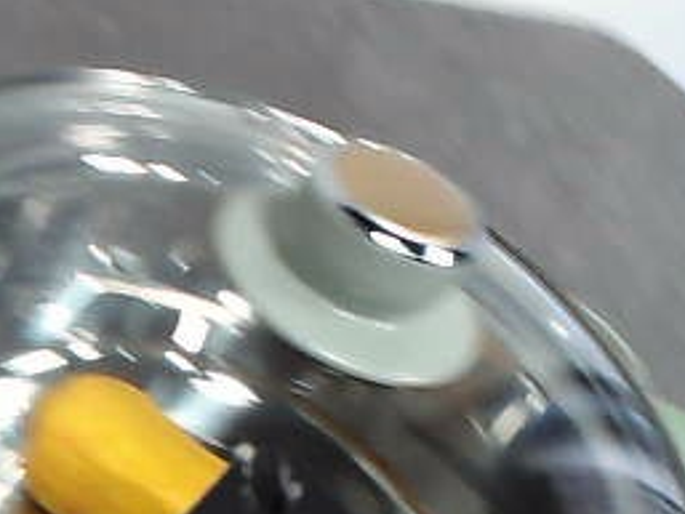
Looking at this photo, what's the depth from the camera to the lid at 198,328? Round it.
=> 39 centimeters
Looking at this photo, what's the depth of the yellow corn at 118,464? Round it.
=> 34 centimeters
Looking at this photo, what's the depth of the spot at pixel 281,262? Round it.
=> 28 centimeters
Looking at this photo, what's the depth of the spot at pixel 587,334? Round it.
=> 39 centimeters
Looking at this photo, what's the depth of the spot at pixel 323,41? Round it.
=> 84 centimeters
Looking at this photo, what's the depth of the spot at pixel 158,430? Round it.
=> 35 centimeters
